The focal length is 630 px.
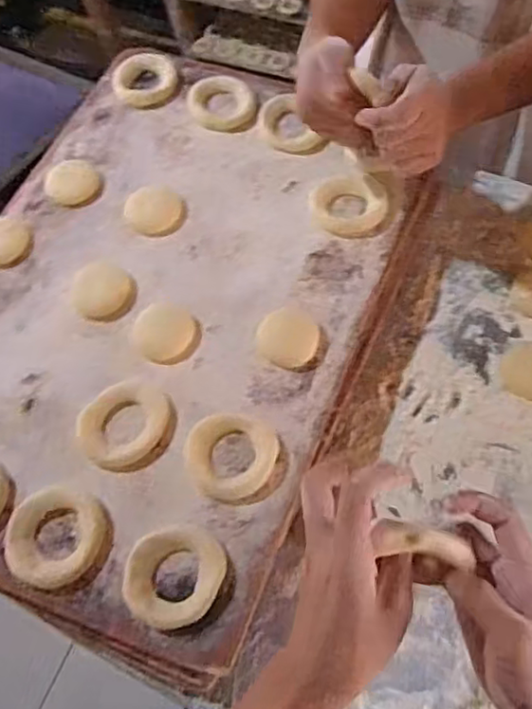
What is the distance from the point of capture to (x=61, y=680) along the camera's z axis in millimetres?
1454

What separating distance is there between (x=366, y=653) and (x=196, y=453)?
9.58 inches

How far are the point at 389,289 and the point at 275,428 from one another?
21.7cm

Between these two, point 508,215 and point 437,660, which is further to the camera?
point 508,215

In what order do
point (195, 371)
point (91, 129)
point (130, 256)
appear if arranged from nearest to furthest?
point (195, 371), point (130, 256), point (91, 129)

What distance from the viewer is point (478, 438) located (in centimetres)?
60.7

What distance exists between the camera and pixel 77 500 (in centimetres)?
57.0

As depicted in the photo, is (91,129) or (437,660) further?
(91,129)

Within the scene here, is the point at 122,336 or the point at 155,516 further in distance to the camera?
the point at 122,336

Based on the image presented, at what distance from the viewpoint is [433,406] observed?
0.625 meters

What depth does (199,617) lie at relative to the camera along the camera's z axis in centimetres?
52.3

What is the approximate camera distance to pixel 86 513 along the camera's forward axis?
1.860 feet

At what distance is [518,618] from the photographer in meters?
0.372

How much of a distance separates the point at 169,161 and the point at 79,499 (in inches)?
14.97

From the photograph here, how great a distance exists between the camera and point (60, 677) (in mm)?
1455

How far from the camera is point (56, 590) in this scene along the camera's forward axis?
0.549 m

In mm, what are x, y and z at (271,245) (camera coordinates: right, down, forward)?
(7, -116, 655)

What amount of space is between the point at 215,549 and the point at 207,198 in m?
0.370

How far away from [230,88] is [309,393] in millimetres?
404

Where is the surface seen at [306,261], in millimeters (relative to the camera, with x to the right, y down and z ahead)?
(43, -98, 642)

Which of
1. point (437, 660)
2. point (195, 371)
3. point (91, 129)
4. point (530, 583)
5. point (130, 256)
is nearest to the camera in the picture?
point (530, 583)

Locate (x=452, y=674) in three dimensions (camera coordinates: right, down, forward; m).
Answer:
(0.156, 0.263, 0.528)

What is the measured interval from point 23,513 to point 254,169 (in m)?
0.415
